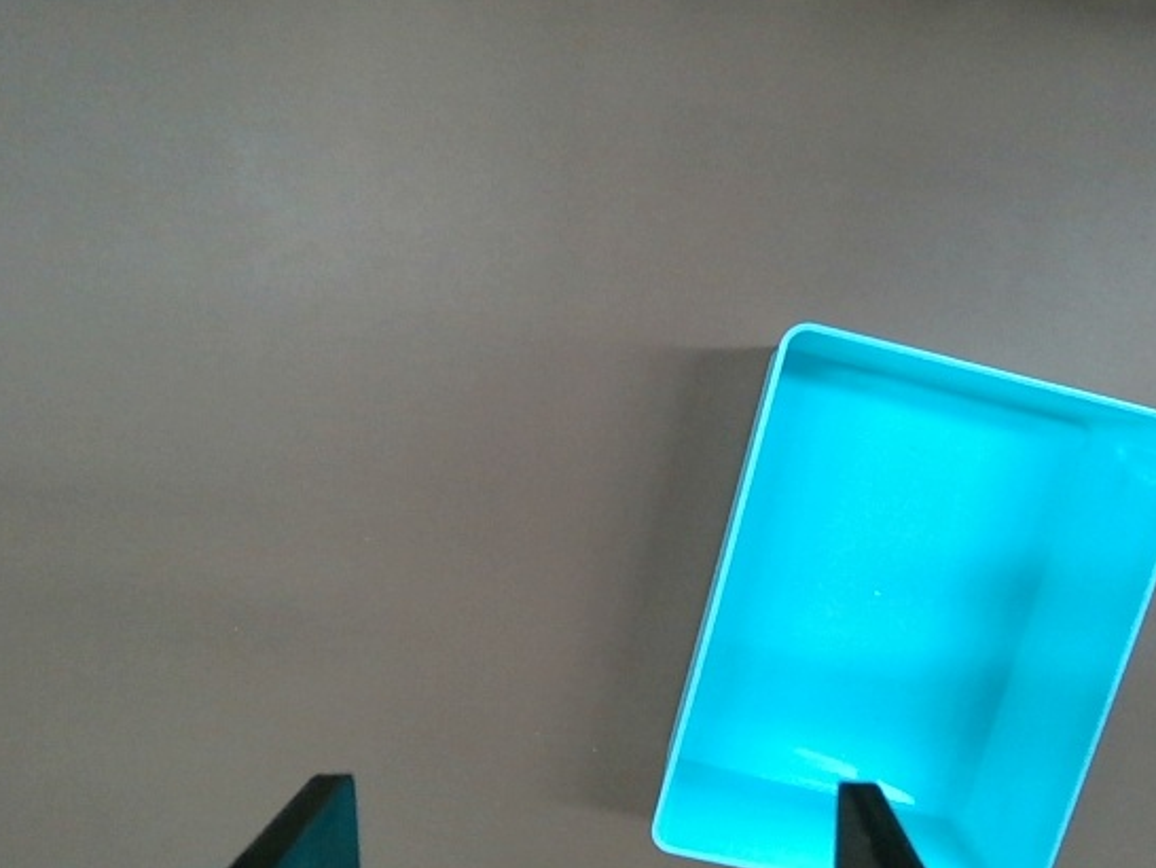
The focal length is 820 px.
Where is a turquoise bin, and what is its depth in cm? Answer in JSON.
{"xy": [951, 530], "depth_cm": 55.8}
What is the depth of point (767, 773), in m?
0.592
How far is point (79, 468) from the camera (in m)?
0.555
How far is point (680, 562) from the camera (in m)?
0.563
